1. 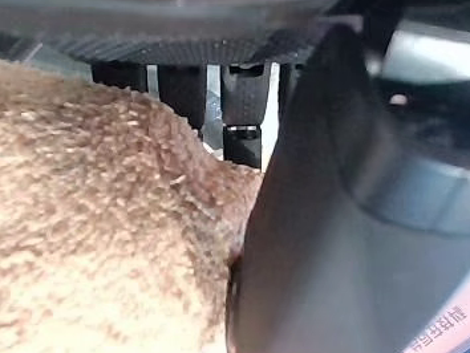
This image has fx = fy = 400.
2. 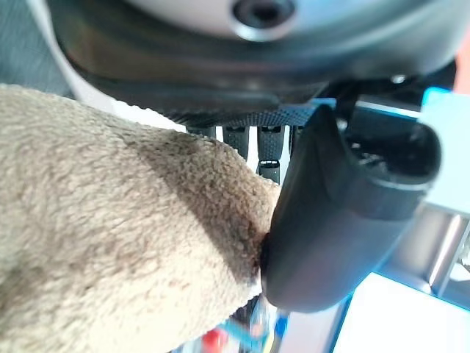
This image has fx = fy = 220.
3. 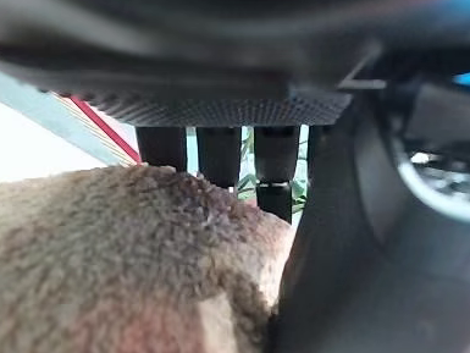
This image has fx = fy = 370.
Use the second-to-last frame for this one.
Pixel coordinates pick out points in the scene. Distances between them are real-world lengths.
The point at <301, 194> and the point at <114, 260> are 6 cm apart.
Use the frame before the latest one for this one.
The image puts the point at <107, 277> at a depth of 6 cm.
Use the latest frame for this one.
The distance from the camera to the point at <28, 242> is 7 cm.
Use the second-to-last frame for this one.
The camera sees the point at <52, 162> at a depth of 6 cm.
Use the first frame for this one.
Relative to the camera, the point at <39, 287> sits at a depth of 7 cm.
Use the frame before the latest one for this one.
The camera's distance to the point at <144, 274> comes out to 6 cm.
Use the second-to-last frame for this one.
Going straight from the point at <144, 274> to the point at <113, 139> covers 5 cm.
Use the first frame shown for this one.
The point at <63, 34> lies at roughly 6 cm from the camera.
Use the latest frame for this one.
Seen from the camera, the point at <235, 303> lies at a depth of 8 cm.
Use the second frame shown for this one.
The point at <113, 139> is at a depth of 8 cm.
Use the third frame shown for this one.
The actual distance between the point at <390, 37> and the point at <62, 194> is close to 7 cm.
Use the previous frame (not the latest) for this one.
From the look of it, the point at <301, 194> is 6 cm from the camera.
